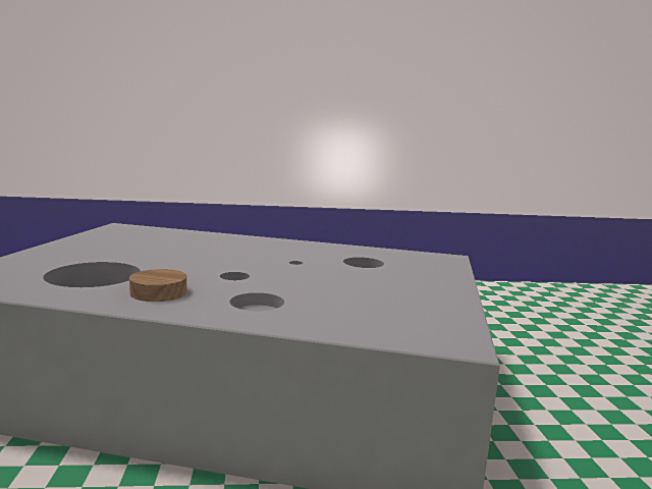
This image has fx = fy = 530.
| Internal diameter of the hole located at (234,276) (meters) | 0.013 |
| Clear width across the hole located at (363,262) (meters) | 0.021 |
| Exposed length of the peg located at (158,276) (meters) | 0.006 |
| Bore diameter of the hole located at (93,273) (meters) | 0.038 |
